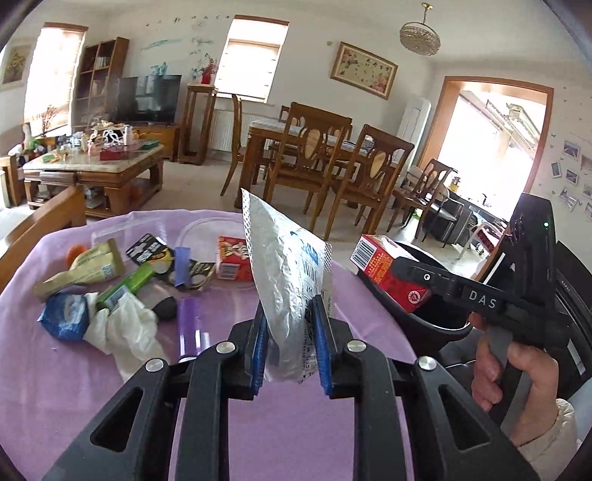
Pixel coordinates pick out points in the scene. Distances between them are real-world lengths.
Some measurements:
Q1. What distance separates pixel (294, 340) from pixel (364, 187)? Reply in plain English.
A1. Measured in 3D, the distance from pixel (294, 340) to pixel (364, 187) is 1.88 m.

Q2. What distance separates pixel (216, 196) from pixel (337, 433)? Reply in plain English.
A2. Measured in 3D, the distance from pixel (216, 196) to pixel (337, 433) is 2.26 m.

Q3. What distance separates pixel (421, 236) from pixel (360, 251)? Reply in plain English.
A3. Measured in 3D, the distance from pixel (421, 236) to pixel (360, 251) is 2.98 m.

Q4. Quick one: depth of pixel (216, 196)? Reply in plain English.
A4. Measured from the camera, pixel (216, 196) is 2.17 m away.

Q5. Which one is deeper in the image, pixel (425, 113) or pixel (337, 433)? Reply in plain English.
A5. Looking at pixel (337, 433) and pixel (425, 113), the one further back is pixel (425, 113).

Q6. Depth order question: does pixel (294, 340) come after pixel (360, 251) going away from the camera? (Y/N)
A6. N.

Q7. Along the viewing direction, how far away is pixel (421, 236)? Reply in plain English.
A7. The distance from the camera to pixel (421, 236) is 2.75 m.

